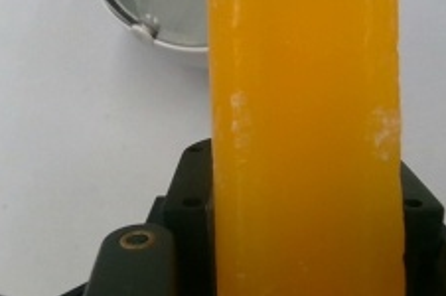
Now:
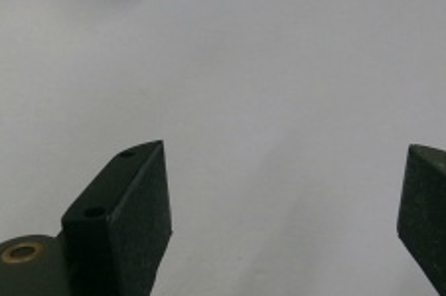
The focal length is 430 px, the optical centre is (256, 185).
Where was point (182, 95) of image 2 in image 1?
hidden
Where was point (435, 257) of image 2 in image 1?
on the gripper
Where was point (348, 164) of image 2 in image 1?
out of view
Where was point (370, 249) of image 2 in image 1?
out of view
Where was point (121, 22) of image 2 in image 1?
hidden
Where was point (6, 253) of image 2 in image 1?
on the gripper
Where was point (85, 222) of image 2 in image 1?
on the gripper
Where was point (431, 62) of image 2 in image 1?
out of view
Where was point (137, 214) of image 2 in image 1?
on the gripper
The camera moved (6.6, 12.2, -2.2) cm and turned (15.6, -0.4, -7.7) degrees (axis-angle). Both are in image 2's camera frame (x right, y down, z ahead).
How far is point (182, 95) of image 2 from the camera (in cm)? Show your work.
Match in image 1: hidden, so can't triangulate
Depth ≈ 20.0 cm
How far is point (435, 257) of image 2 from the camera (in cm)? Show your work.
Match in image 1: it moves with the camera, so can't triangulate
Depth ≈ 9.6 cm
